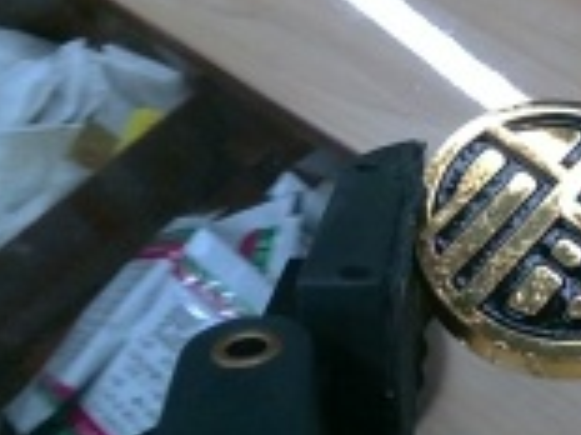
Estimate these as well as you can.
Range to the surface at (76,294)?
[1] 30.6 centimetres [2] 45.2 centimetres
1
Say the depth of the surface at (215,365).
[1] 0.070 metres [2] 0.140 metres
1
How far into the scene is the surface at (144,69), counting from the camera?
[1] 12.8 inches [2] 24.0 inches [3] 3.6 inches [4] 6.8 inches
1
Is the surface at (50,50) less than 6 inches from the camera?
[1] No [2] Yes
1
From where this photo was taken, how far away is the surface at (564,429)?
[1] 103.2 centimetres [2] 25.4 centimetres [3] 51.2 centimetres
2
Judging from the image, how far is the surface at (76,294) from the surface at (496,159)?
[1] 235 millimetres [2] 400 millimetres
1
